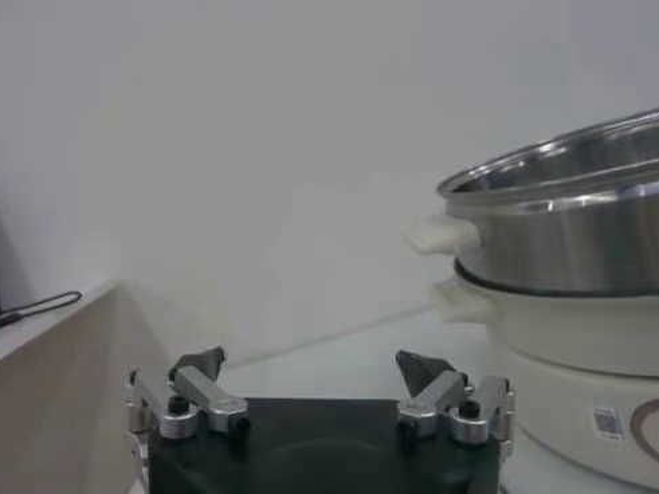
Estimate the distance between the camera and the surface at x=640, y=305. Tell me briefly.
Answer: Roughly 257 mm.
What's the distance from my viewpoint to the surface at x=4, y=151? Tell me briefly.
Answer: 695 mm, roughly.
depth from camera for the surface at x=498, y=44
Tell me briefly.
Answer: Approximately 692 mm.
Tell me how far into the scene the surface at x=513, y=75 sits, measured from the camera. Tell me briefly.
Answer: 699 mm.
how far away is the surface at x=26, y=104 from the camera in this shot
Tell me briefly.
Answer: Close to 686 mm.
what is distance of the surface at x=443, y=274 to the camera
Tell me briefly.
Answer: Roughly 746 mm from the viewpoint.
Work out how far the surface at x=474, y=161 is from the camera's viewpoint. Tell me briefly.
Answer: That's 718 mm.
